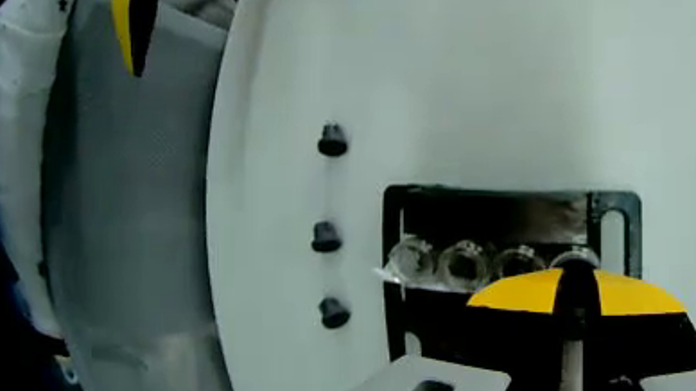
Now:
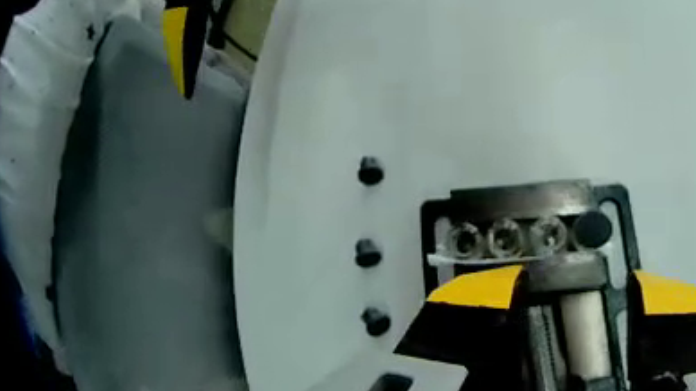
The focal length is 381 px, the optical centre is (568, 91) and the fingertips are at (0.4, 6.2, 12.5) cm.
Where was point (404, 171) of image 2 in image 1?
[372, 142]
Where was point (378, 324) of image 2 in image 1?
[337, 317]
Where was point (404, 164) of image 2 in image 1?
[373, 132]
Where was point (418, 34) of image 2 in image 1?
out of view
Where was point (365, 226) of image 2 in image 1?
[325, 206]
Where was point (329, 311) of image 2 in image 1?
[287, 299]
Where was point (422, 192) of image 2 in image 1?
[388, 174]
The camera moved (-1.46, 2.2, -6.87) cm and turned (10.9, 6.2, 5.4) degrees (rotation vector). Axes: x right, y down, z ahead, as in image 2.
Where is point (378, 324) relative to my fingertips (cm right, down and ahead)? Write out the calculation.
In image 1: (337, 317)
Lens distortion: too large to triangulate
Depth by eye ≈ 18.4 cm
Right of the camera ≈ -11.9 cm
Down from the camera ≈ 14.6 cm
Offset = (right, down, depth) - fingertips = (-11.9, 14.6, 18.4) - (0.4, 6.2, 12.5) = (-12.3, 8.4, 5.9) cm
Between the fingers? no
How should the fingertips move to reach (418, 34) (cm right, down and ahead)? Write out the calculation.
In image 1: out of view, so can't triangulate
Depth by eye ≈ 29.1 cm
Right of the camera ≈ -12.2 cm
Down from the camera ≈ -4.6 cm
Offset = (right, down, depth) - fingertips = (-12.2, -4.6, 29.1) - (0.4, 6.2, 12.5) = (-12.6, -10.8, 16.6) cm
Between the fingers? no
